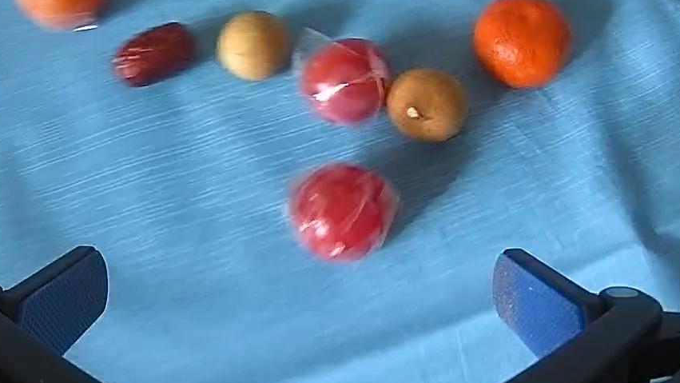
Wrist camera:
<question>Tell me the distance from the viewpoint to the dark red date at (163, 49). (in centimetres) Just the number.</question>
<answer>22.1</answer>
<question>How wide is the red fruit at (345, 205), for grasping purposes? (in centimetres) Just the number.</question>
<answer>3.2</answer>
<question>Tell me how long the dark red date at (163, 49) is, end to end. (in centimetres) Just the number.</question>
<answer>3.3</answer>
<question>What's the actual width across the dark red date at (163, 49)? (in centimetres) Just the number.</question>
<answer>2.0</answer>
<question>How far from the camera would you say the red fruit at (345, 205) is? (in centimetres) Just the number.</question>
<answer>17.6</answer>
